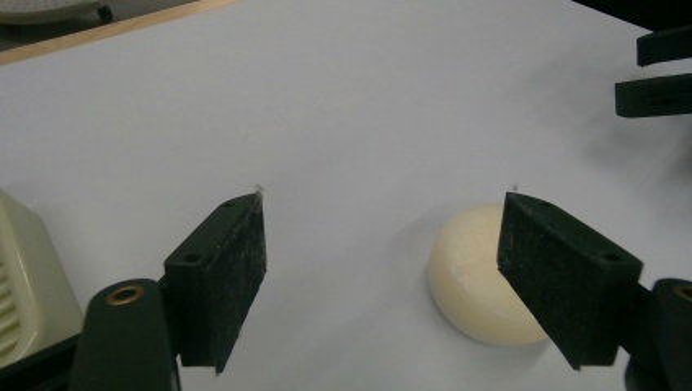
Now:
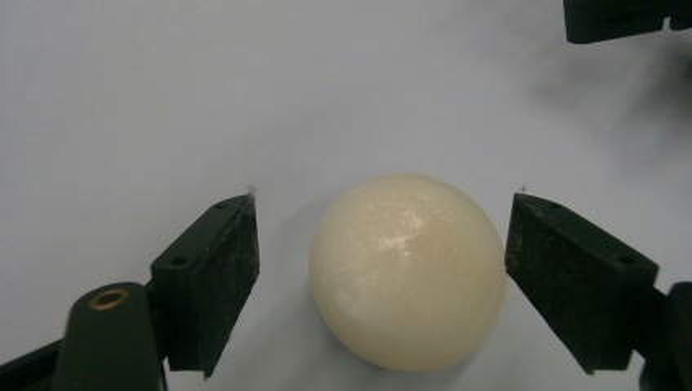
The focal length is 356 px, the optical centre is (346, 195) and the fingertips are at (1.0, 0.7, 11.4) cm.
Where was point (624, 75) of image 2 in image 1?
[663, 146]
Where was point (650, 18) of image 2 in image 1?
[685, 104]
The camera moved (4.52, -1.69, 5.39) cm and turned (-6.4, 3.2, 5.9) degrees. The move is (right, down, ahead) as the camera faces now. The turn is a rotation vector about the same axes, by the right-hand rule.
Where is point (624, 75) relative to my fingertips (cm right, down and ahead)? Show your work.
In image 1: (663, 146)
Lens distortion: small
Without the rotation = (663, 146) rotated by (6.4, -3.2, -5.9) degrees = (628, 77)
Shift in x = 628 - 624 = 4 px, too small to triangulate
Estimated depth: about 21.4 cm
Right of the camera: about 16.9 cm
Down from the camera: about -7.3 cm
From the fingertips = (right, down, depth) - fingertips = (16.9, -7.3, 21.4) - (1.0, 0.7, 11.4) = (15.9, -8.0, 10.0) cm
Between the fingers? no
